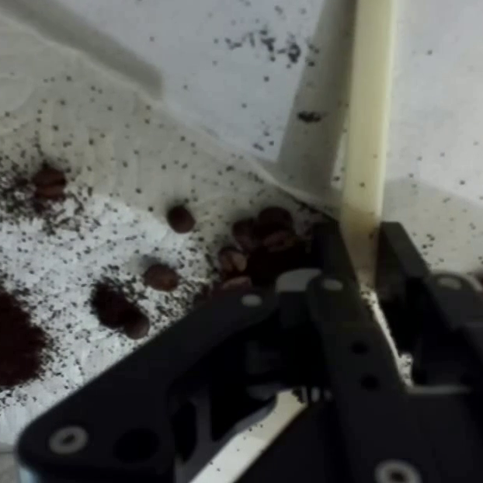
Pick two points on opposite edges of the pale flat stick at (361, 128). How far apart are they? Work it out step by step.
Real span ≈ 1.2 cm
Endpoints: (345, 127), (388, 130)
Apparent span = √((388 − 345)² + (130 − 127)²) = 43 px
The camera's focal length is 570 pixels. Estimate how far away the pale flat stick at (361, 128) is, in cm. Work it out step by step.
Depth = focal length × real span / apparent span = 570 × 1.2 / 43 = 15.9 cm
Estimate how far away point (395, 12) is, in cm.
15.0
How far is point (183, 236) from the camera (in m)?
0.176
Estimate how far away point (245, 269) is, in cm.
17.8
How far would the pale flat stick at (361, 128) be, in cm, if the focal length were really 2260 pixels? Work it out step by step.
Depth = focal length × real span / apparent span = 2260 × 1.2 / 43 = 63.1 cm
